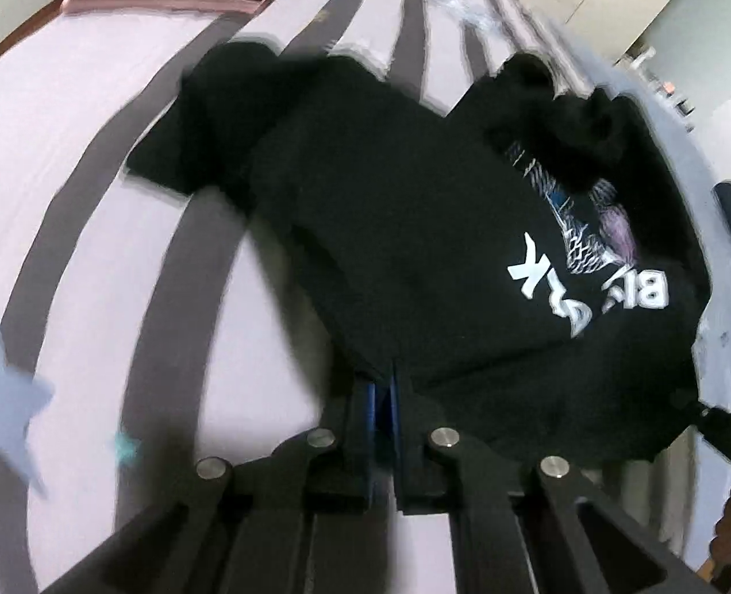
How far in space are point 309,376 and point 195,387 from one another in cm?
5.8

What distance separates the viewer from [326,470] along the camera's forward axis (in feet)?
0.24

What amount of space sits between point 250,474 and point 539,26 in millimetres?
1002

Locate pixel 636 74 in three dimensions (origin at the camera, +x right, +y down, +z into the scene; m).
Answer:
(1.265, -1.024, 1.045)

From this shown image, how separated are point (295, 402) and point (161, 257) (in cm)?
10.7

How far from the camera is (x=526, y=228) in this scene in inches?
7.03

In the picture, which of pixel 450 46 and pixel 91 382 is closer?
pixel 91 382

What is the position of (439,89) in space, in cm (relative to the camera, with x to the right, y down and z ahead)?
(7.5, -21.1, 31.4)

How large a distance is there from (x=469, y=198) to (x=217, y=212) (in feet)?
0.46

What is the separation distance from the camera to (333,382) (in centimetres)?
17.6

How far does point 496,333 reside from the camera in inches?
6.22

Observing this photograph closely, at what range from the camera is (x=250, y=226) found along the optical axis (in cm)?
19.4

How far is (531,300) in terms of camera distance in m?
0.17

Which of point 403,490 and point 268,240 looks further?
point 268,240

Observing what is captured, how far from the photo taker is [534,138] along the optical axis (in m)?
0.26

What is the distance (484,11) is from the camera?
50.9 cm

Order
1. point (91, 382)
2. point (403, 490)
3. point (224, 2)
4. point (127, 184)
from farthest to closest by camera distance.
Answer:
1. point (224, 2)
2. point (127, 184)
3. point (91, 382)
4. point (403, 490)

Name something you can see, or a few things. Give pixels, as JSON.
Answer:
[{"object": "striped bed", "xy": [75, 139]}]
